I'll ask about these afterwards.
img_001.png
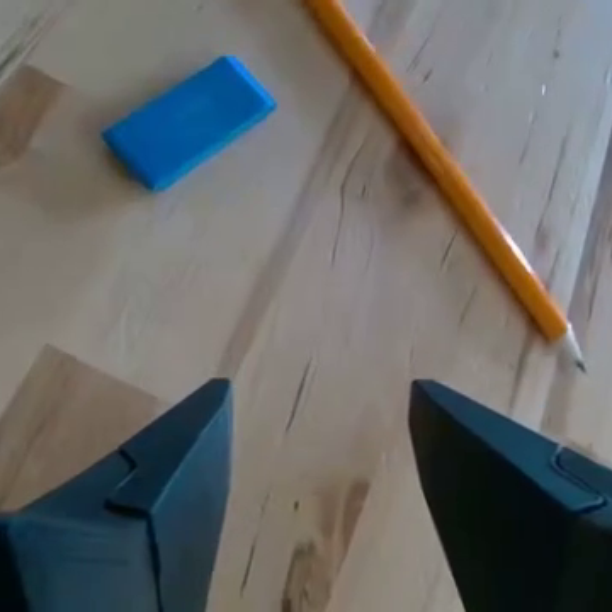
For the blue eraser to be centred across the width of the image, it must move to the right.
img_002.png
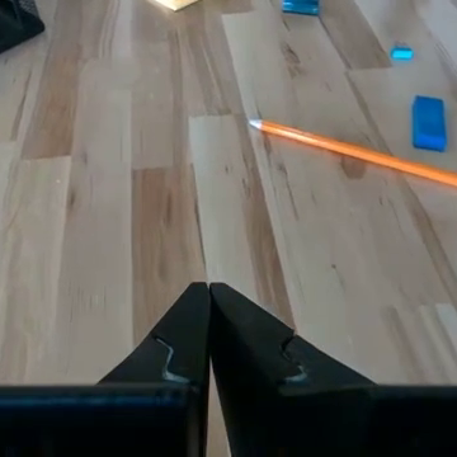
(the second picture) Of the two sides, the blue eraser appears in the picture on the right.
